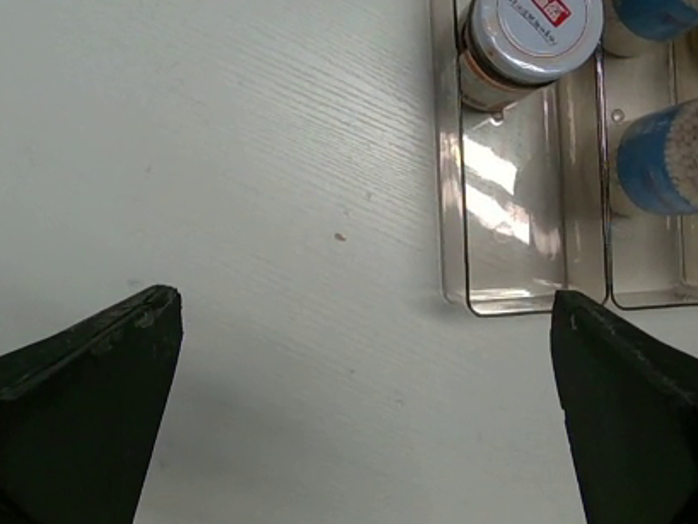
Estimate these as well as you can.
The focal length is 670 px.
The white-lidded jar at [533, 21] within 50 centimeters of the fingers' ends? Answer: Yes.
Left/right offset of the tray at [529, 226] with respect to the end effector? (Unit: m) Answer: 0.092 meters right.
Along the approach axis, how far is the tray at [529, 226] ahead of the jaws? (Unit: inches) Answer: 7.1 inches.
